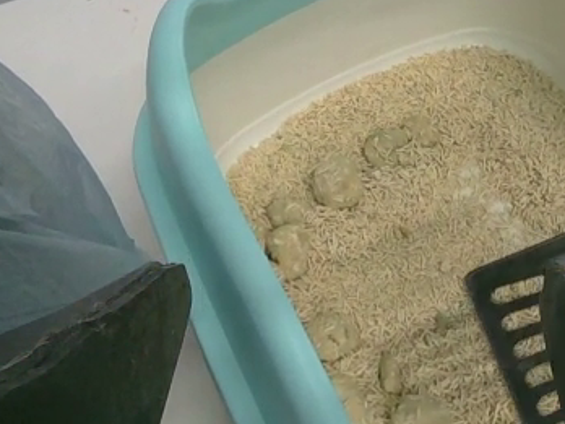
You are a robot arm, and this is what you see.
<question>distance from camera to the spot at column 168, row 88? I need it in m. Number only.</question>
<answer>0.289</answer>
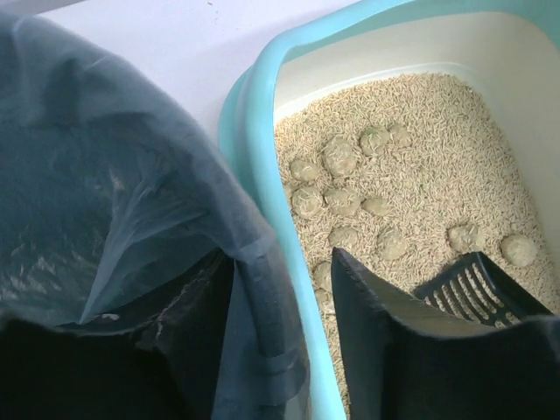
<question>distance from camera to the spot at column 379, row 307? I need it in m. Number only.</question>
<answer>0.082</answer>
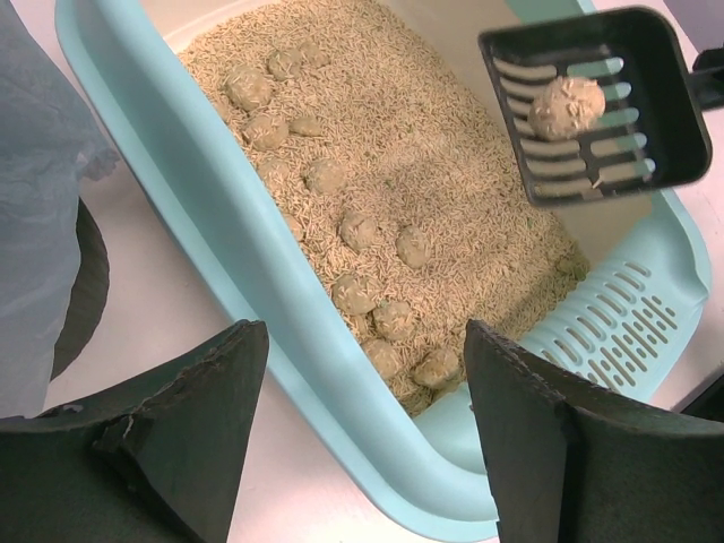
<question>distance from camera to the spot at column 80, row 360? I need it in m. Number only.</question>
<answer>0.308</answer>
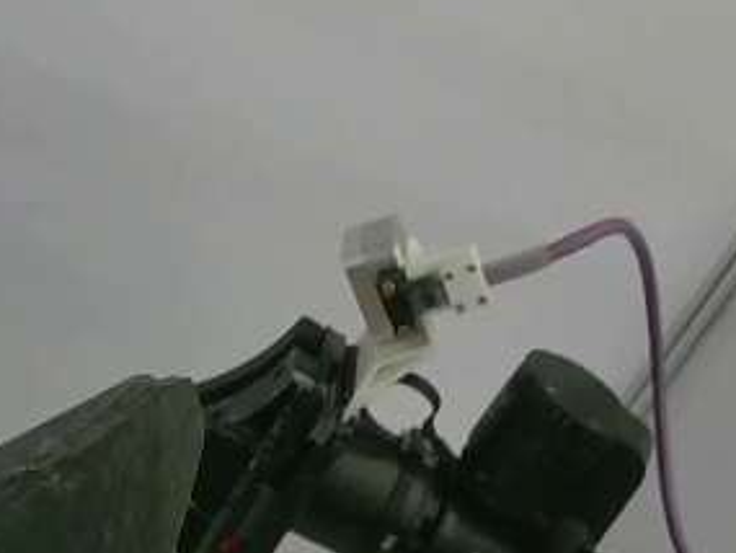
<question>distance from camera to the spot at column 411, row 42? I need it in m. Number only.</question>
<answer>0.810</answer>
